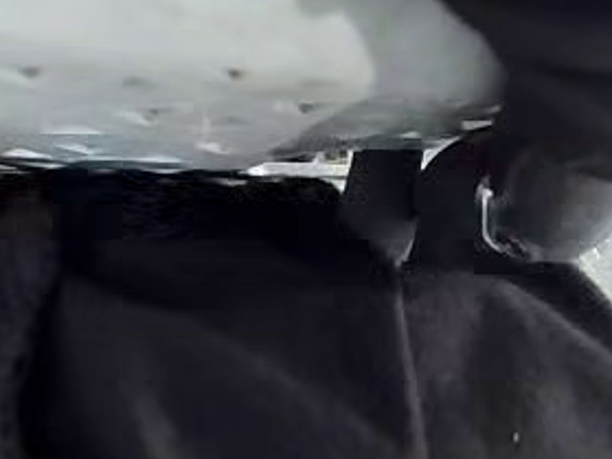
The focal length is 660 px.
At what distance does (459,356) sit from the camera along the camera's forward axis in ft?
0.395

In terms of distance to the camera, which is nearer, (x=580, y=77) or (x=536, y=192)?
(x=580, y=77)

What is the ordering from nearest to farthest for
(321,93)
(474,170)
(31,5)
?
(31,5) < (321,93) < (474,170)

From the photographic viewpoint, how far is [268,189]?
13.6 cm

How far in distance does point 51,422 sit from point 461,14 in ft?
0.252

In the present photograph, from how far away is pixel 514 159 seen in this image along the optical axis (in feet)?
0.313

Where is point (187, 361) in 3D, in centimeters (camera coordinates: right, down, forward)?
(-1.8, 2.0, 9.8)

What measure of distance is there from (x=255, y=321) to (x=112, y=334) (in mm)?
22

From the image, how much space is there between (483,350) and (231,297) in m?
0.048

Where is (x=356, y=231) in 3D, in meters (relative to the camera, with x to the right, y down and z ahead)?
(0.009, 0.001, 0.127)

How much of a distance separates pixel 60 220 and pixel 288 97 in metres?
0.051

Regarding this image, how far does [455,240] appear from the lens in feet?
0.402

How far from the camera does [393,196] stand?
12.5 cm

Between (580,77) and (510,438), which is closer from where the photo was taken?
(580,77)

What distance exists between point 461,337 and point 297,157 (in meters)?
0.047

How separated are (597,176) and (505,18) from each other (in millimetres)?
31

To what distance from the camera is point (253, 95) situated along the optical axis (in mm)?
88

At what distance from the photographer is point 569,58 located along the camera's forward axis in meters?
0.063

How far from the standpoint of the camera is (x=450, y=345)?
0.120 metres

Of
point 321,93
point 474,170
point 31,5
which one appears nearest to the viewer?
point 31,5

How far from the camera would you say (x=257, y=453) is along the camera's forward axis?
0.310 ft

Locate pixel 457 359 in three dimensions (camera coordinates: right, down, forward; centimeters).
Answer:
(2.7, 2.3, 12.0)
